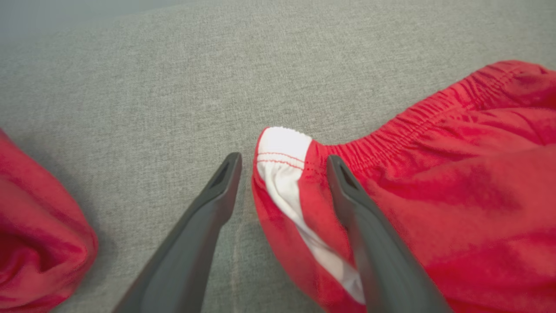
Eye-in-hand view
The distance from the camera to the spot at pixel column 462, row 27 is 16 centimetres.
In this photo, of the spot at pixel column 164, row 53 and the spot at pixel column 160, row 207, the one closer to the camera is the spot at pixel column 160, row 207.
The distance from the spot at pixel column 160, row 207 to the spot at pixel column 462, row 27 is 25 centimetres.
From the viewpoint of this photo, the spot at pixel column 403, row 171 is 11 centimetres away.
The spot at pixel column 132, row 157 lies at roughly 12 centimetres from the camera.
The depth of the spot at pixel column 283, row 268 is 10 centimetres.
